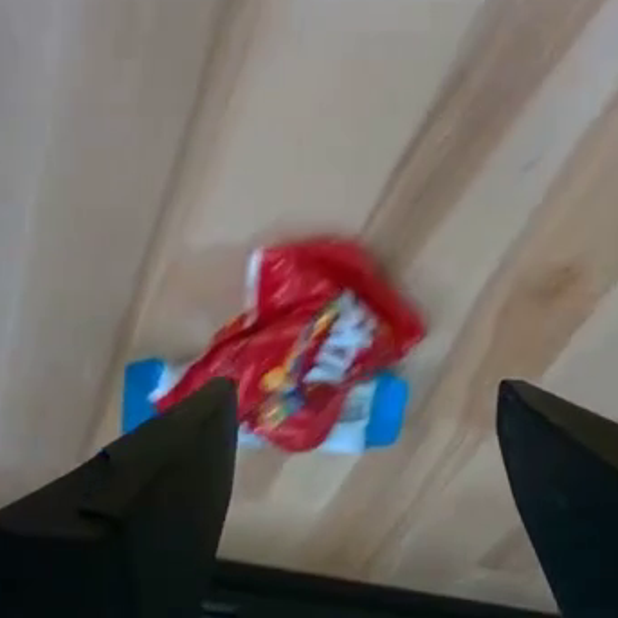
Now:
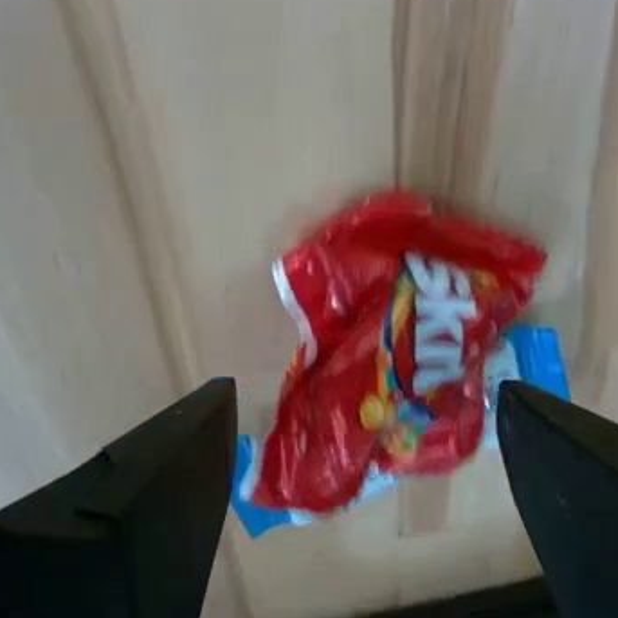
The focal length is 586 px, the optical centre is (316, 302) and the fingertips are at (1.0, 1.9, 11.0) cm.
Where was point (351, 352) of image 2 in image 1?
[277, 333]
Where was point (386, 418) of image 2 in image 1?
[276, 390]
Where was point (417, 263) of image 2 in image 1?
[348, 297]
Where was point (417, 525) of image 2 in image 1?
[243, 488]
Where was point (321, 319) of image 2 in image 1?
[267, 302]
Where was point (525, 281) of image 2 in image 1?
[406, 344]
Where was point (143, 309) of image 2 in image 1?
[144, 233]
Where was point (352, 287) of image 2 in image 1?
[298, 292]
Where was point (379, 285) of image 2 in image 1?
[316, 299]
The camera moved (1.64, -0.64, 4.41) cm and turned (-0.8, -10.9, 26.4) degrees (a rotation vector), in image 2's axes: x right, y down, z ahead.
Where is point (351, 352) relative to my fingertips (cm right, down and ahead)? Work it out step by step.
In image 1: (277, 333)
Lens distortion: small
Without the rotation = (277, 333) rotated by (0.8, 10.9, -26.4) degrees = (401, 314)
Shift in x = 401 - 351 = 50 px
Pixels from centre = 401 - 316 = 85 px
Depth = (focal length × move right - pixels from centre × move ahead) / shift = (586 × 1.64 - 85 × 4.41) / 50 = (961.04 - 374.85) / 50 = 586.19 / 50 = 11.7 cm
Right of the camera = (x - centre x) × depth / focal length = (351 - 316) × 11.7 / 586 = 0.7 cm
Down from the camera = (y - centre y) × depth / focal length = (352 - 302) × 11.7 / 586 = 1.0 cm
Offset = (right, down, depth) - fingertips = (0.7, 1.0, 11.7) - (1.0, 1.9, 11.0) = (-0.3, -0.9, 0.7) cm
Would the fingertips close on that exact spot? maybe
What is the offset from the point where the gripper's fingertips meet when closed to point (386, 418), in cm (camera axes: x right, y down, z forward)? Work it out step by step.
In image 1: (276, 390)
Lens distortion: small
Without the rotation = (276, 390) rotated by (0.8, 10.9, -26.4) degrees = (426, 366)
Shift in y = 366 - 418 = -52 px
Pixels from centre = 366 - 302 = 64 px
Depth = (focal length × move down - pixels from centre × move ahead) / shift = (586 × (-0.64) - 64 × 4.41) / (-52) = (-375.04 - 282.24) / (-52) = -657.28 / (-52) = 12.6 cm
Right of the camera = (x - centre x) × depth / focal length = (386 - 316) × 12.6 / 586 = 1.5 cm
Down from the camera = (y - centre y) × depth / focal length = (418 - 302) × 12.6 / 586 = 2.5 cm
Offset = (right, down, depth) - fingertips = (1.5, 2.5, 12.6) - (1.0, 1.9, 11.0) = (0.5, 0.6, 1.6) cm
Would the fingertips close on that exact spot? maybe
